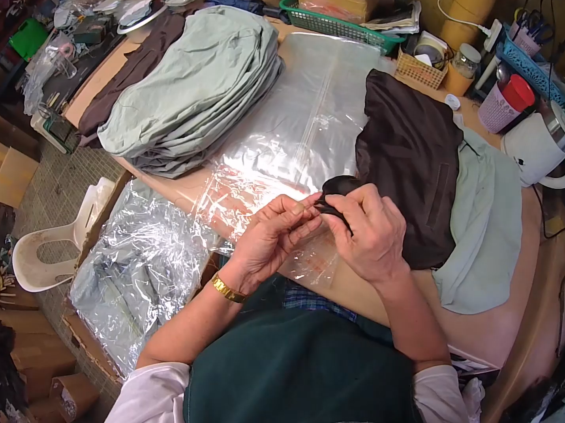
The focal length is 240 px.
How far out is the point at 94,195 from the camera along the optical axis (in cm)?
86.3

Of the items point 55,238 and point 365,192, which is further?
point 55,238

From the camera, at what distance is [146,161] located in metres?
0.406

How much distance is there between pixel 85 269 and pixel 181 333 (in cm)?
46.2

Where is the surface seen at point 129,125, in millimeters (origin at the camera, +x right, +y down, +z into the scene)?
(-292, -166, 379)

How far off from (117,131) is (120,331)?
0.539 m

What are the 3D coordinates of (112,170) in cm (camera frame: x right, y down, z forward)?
(-117.8, -28.5, 136.5)

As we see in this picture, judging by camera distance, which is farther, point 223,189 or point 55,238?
point 55,238

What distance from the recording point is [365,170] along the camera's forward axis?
1.181ft

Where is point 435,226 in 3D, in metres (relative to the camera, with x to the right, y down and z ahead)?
(0.271, 0.026, 0.369)

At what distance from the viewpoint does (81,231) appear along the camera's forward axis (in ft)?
2.711

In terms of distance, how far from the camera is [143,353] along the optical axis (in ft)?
0.882

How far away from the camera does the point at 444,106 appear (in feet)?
1.319

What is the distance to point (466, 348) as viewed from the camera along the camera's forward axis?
31.1 cm

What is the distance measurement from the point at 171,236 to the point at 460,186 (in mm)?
642

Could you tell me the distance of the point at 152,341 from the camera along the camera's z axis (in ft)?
0.892

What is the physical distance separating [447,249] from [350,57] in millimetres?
464

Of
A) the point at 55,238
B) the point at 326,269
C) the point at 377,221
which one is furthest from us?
the point at 55,238

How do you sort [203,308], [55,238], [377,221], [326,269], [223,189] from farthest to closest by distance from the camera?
[55,238] > [223,189] > [326,269] > [203,308] > [377,221]

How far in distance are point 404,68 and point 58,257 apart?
2354 millimetres

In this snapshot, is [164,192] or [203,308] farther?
[164,192]

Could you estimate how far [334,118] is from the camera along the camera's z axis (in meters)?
0.432

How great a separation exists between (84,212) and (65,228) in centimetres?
13.1
